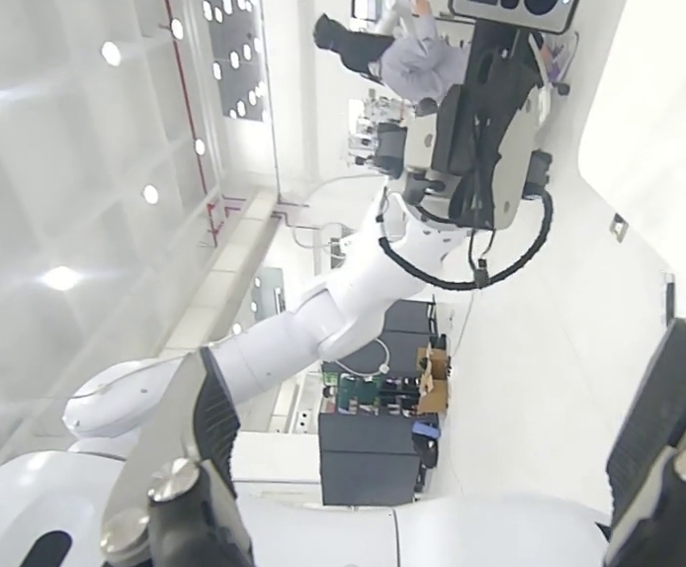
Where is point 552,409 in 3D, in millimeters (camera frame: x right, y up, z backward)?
(1085, -653, -2066)

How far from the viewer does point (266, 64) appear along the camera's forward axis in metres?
6.90

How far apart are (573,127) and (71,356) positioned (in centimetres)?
580.1

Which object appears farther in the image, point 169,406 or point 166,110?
point 166,110

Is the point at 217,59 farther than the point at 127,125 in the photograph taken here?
Yes

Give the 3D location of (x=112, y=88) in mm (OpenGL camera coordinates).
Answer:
(-2602, 2256, -6065)

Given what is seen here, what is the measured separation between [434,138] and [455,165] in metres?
0.02

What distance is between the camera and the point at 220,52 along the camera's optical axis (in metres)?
7.05

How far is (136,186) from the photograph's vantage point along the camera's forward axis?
6.41 metres

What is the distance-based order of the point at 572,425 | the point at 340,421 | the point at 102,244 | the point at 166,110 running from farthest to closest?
1. the point at 166,110
2. the point at 102,244
3. the point at 340,421
4. the point at 572,425

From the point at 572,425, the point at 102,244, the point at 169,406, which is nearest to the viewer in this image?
the point at 169,406

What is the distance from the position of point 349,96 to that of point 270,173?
1850 mm

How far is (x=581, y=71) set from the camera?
2112 millimetres

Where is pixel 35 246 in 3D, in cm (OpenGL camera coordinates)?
(-307.3, 33.1, -534.9)

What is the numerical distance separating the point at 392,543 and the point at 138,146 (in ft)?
22.57

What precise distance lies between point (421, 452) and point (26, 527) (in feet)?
15.94

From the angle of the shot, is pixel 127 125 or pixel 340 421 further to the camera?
pixel 127 125

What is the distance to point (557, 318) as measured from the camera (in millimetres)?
2141

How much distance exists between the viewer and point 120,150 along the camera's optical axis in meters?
6.21

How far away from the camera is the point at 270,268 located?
7.26 metres

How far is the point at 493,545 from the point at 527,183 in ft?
1.05

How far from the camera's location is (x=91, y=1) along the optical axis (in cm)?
576.3

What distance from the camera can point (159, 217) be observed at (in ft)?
22.52
